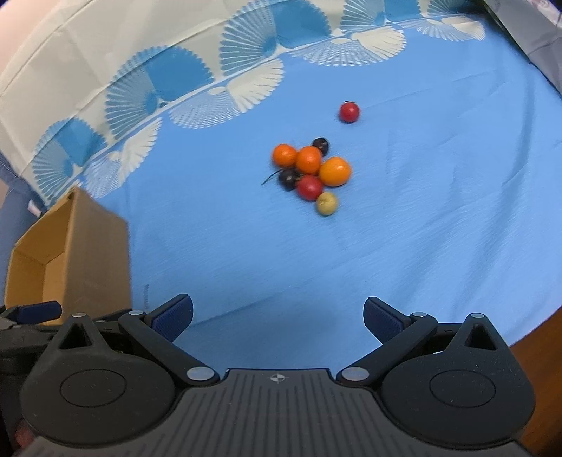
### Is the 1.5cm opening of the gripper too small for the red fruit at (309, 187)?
yes

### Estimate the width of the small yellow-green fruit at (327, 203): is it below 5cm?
yes

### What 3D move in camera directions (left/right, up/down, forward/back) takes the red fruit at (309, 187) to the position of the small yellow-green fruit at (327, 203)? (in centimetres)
right: 1.9cm, down: 2.1cm, back: 1.6cm

